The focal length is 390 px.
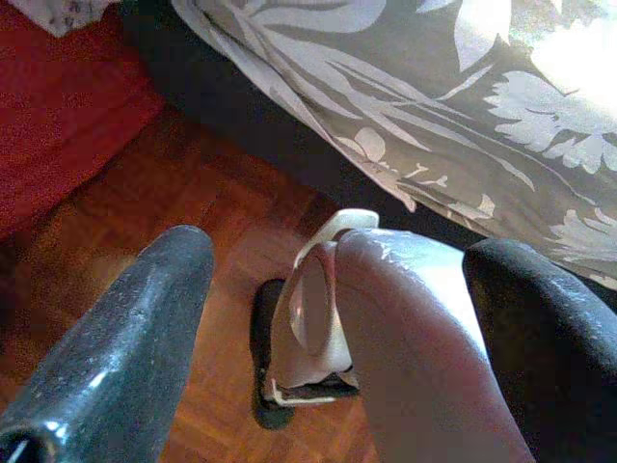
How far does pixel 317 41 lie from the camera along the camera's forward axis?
0.838 ft

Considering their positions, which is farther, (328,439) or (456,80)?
(328,439)

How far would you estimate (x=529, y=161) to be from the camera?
0.262 m

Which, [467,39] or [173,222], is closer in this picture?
[467,39]

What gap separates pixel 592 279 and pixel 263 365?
1.325ft

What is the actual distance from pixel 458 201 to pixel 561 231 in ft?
0.272

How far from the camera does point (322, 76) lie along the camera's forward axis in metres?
0.287

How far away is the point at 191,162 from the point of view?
1.893ft

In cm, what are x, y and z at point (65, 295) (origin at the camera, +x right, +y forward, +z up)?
(-33.8, 52.8, -9.1)

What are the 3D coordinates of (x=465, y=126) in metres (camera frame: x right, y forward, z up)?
(0.106, 0.263, 0.071)

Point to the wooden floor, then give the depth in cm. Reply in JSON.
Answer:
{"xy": [192, 192], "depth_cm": 57.2}

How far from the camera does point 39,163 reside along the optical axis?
43.4cm

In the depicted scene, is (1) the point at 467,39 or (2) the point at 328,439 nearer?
(1) the point at 467,39

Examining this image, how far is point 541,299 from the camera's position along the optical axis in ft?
0.236

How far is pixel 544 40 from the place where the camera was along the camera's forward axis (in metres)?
0.200

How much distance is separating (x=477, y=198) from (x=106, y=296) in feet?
1.041

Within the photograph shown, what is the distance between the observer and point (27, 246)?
1.724ft
